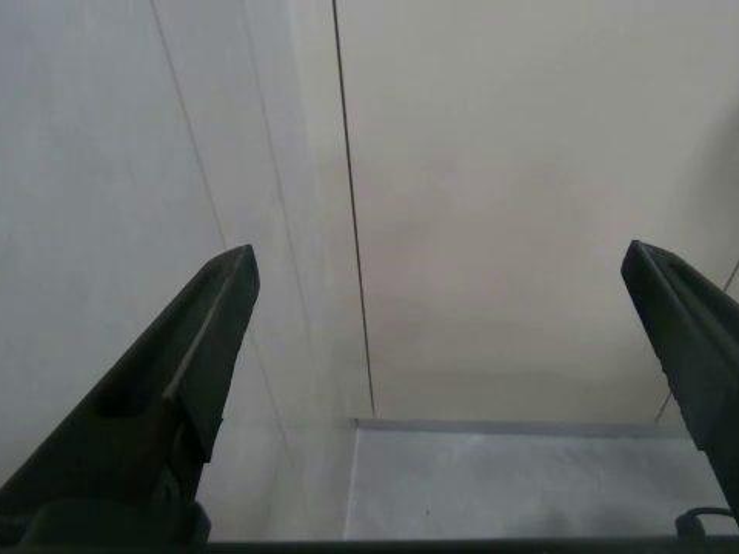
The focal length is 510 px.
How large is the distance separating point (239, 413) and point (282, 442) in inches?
3.46

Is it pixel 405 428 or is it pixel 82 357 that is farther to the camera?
pixel 405 428

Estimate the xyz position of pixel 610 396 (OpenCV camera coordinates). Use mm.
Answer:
(324, 161, 648)

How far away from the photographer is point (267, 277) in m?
0.322

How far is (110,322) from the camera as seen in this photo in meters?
0.169

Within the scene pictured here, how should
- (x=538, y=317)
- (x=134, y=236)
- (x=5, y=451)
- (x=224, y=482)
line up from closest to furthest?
(x=5, y=451)
(x=134, y=236)
(x=224, y=482)
(x=538, y=317)

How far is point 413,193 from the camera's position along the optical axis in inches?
18.38

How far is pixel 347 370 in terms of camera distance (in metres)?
0.638

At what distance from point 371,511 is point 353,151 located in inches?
18.75

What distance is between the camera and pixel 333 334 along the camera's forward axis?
0.553m

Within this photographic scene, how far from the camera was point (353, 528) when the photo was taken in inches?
25.45

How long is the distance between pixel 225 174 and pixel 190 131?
3.9 cm

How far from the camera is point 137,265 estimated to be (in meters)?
0.182

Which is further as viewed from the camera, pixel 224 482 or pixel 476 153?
pixel 476 153

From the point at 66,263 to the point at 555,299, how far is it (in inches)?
19.21

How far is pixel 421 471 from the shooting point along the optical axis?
702 millimetres

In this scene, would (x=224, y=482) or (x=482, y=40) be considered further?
(x=482, y=40)

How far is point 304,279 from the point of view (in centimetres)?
42.4

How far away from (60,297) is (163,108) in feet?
0.276

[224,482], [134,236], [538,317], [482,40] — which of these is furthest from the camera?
[538,317]

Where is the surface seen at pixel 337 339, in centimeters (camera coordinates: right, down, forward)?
(-3.5, 7.2, 58.4)

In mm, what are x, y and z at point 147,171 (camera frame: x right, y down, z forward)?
(-80, -38, 187)

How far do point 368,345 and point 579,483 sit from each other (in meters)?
0.381
